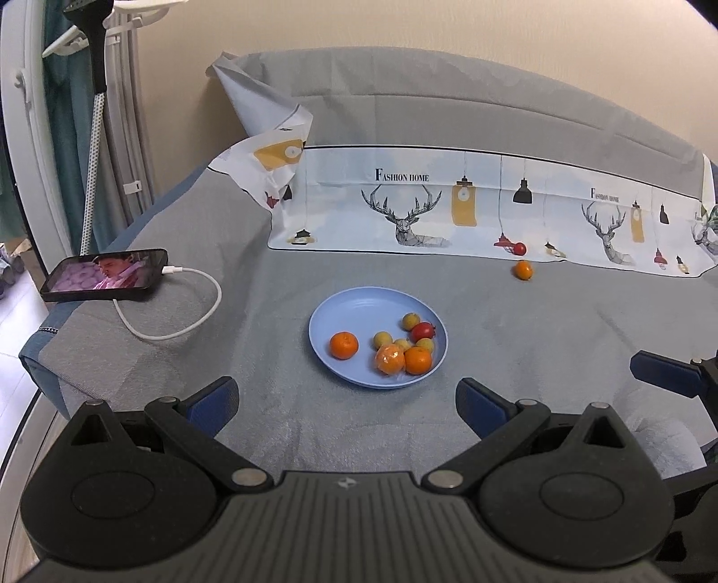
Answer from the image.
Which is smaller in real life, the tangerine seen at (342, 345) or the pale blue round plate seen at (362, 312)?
The tangerine
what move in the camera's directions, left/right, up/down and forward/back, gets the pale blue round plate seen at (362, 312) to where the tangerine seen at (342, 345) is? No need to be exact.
Left 29 mm, down 38 mm and back 81 mm
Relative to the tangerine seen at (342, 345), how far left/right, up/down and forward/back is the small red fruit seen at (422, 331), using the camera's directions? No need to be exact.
Right 112 mm, up 14 mm and forward 35 mm
